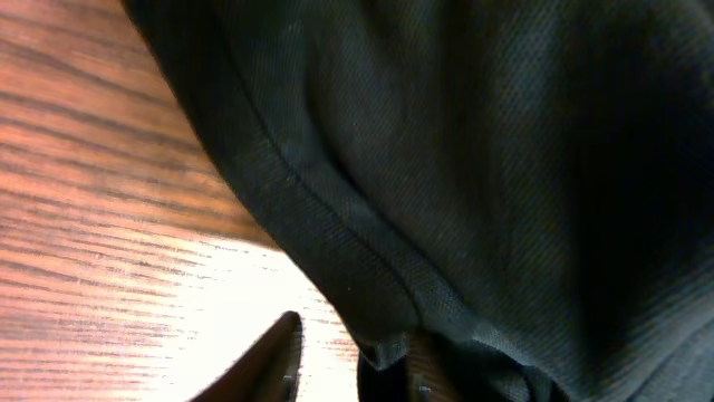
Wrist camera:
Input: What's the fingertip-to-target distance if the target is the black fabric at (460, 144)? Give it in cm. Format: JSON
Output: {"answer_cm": 5.5}
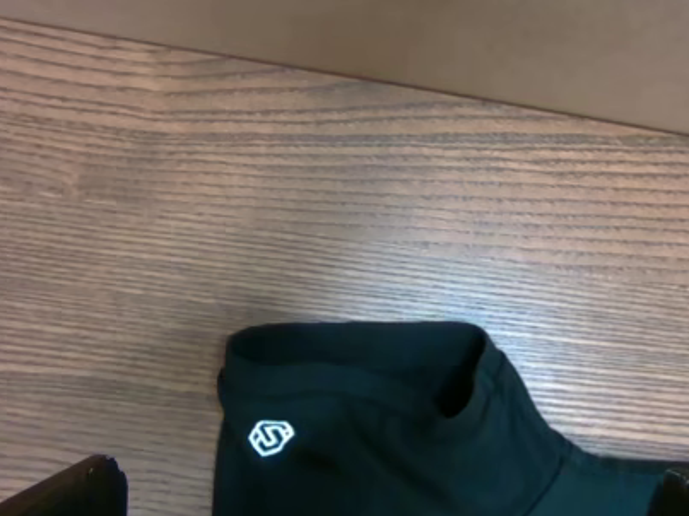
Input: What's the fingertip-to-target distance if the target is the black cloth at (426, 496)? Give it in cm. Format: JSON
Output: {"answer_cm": 16.7}
